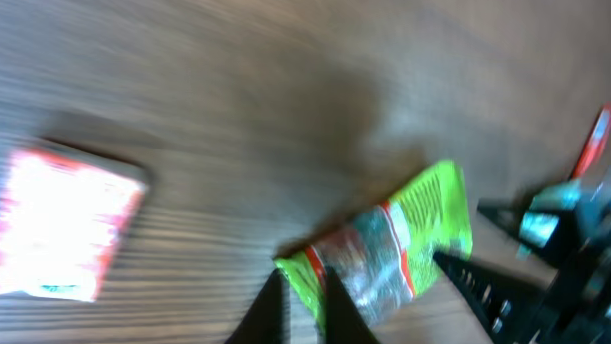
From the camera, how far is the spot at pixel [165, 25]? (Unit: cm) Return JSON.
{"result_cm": 16.7}
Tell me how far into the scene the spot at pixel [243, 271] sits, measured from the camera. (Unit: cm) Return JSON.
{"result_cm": 24.8}
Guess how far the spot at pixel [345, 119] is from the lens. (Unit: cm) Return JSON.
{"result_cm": 23.8}
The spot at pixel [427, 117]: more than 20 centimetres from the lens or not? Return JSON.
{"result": true}
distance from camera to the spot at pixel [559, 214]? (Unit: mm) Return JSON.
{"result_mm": 253}
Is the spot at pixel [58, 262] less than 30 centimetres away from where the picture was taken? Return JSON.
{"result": true}
